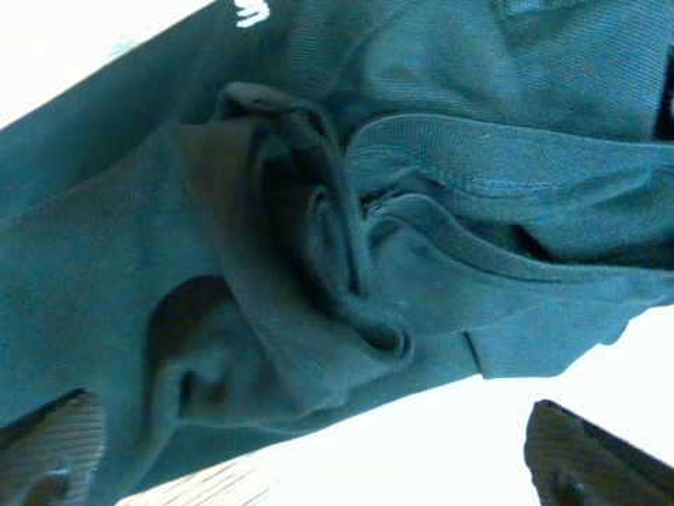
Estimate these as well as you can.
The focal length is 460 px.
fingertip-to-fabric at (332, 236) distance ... 4.5 centimetres.
